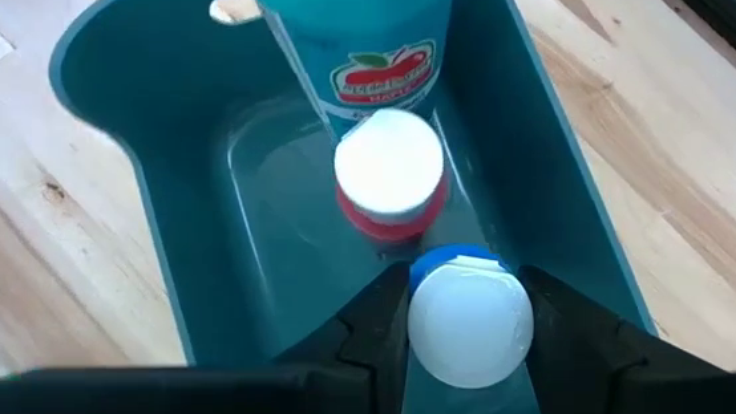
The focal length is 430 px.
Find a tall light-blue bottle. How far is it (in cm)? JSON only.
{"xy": [359, 17], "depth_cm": 8.3}
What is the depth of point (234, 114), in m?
0.20
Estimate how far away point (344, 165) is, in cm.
10.2
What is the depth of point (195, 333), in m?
0.15
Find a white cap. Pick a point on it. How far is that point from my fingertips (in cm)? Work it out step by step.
Where the fingertips would meet: at (467, 281), depth ≈ 10.9 cm
White cap: at (388, 157), depth ≈ 10.3 cm
Ahead = object depth - fingertip depth = 10.3 - 10.9 = -0.6 cm
Right of the fingertips ≈ -1.9 cm
Down from the fingertips ≈ -3.1 cm
Straight-line distance = sqrt(ahead^2 + right^2 + down^2) = sqrt((-0.6)^2 + (-1.9)^2 + (-3.1)^2) = 3.7 cm
